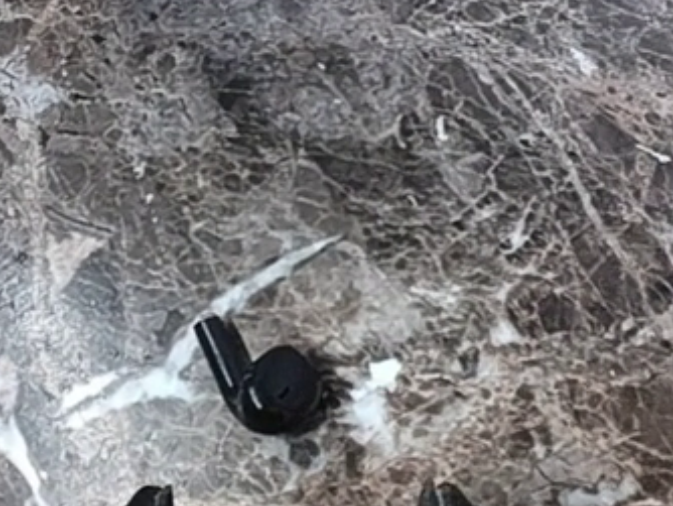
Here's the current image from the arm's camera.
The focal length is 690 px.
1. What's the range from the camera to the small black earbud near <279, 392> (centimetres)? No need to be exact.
13 cm.
